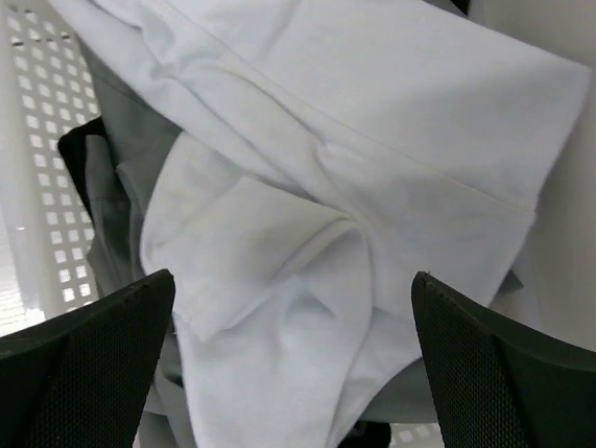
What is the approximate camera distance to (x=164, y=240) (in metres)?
0.21

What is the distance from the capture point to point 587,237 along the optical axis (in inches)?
7.64

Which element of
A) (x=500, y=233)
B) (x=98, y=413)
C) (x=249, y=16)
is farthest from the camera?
(x=249, y=16)

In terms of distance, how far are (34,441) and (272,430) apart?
6.39 inches

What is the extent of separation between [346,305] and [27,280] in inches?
6.21

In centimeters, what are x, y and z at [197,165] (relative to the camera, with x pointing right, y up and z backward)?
(-5.6, 3.2, -22.9)

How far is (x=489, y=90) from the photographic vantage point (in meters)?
0.19

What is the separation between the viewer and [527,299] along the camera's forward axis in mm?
228

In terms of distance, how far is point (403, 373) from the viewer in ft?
0.78

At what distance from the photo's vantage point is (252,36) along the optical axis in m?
0.22

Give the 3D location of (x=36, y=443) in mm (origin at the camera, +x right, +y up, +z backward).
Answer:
(-48, -40, -75)

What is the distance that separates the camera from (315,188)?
208 mm

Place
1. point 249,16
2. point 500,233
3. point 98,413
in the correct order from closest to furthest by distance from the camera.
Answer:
point 98,413 < point 500,233 < point 249,16

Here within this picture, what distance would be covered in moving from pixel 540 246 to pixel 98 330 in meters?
0.23

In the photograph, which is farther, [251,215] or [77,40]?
[77,40]

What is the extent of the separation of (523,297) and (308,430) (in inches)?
5.57

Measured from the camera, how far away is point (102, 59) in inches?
8.90

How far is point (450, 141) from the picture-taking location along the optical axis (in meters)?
0.20

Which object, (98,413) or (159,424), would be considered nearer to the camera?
(98,413)

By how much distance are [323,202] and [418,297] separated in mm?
83

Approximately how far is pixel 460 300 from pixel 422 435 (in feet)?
0.52

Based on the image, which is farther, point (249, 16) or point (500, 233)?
point (249, 16)

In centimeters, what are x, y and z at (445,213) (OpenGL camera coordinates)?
(7.5, 0.5, -20.6)
